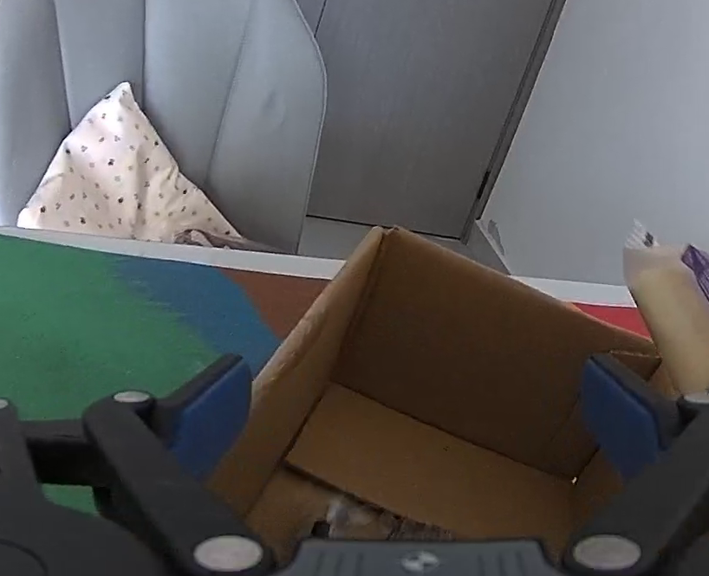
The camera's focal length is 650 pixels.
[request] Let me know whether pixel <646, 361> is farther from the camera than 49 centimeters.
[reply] no
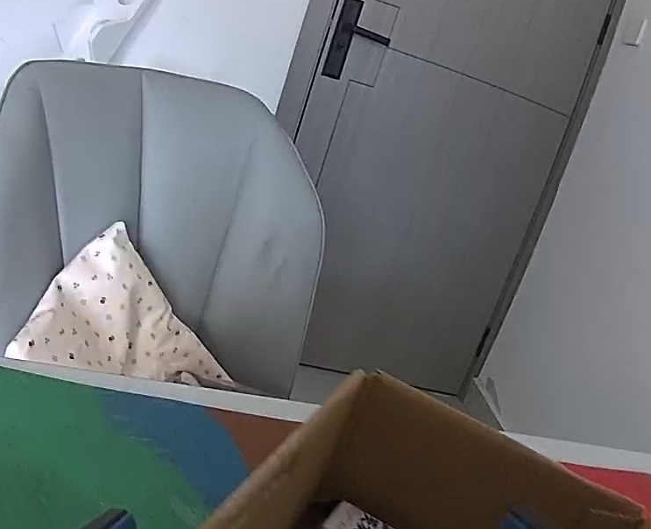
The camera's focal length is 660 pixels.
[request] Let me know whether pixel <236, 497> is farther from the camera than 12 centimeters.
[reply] yes
